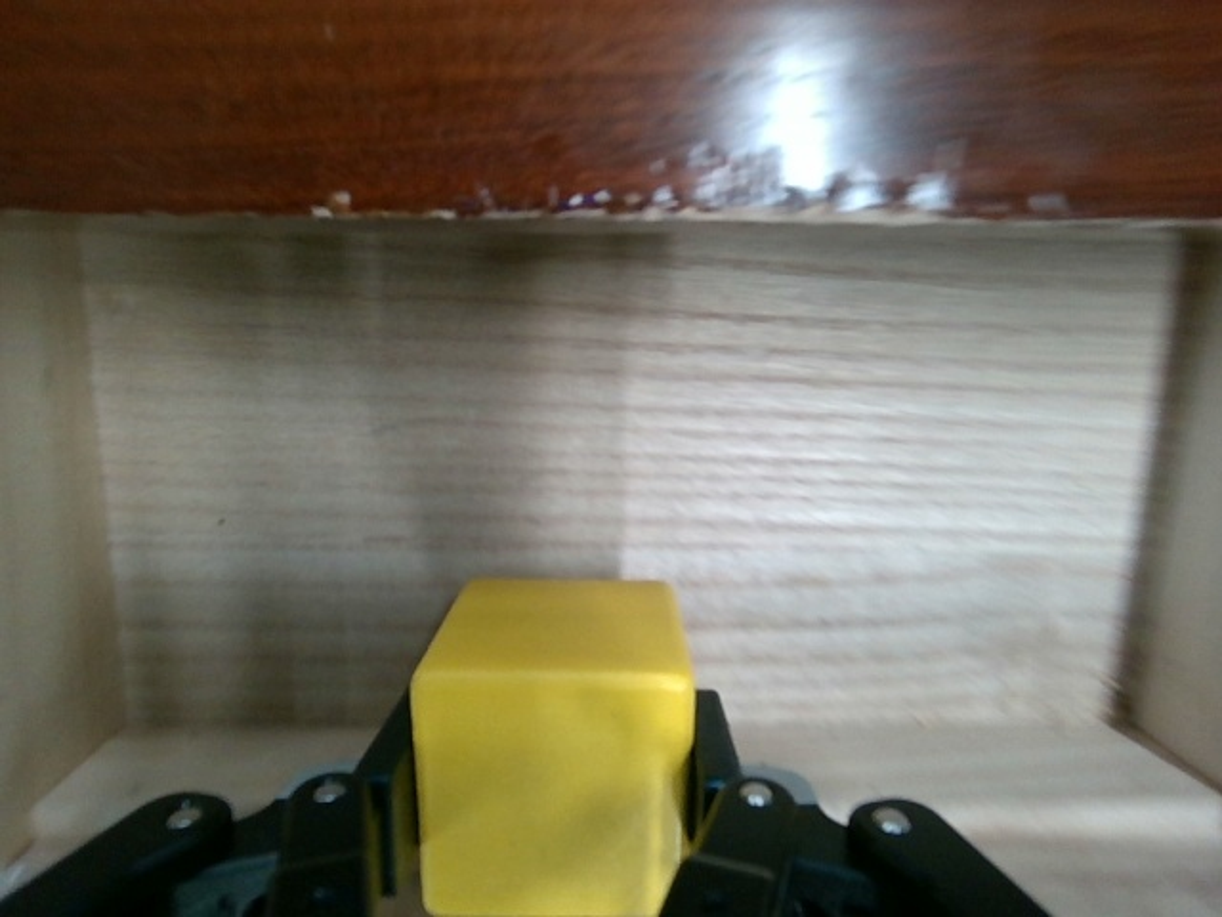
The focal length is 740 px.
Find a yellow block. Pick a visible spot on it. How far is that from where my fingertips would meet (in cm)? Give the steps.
Where the fingertips would meet: pixel (567, 730), depth ≈ 16.4 cm
Yellow block: pixel (554, 688), depth ≈ 12.8 cm
Forward = object depth - fingertip depth = 12.8 - 16.4 = -3.6 cm
Right of the fingertips ≈ 0.0 cm
Down from the fingertips ≈ -2.0 cm
Total distance = sqrt(forward^2 + right^2 + down^2) = sqrt((-3.6)^2 + 0.0^2 + (-2.0)^2) = 4.1 cm
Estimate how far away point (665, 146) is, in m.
0.110
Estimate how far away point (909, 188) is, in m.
0.112
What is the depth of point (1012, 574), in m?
0.214
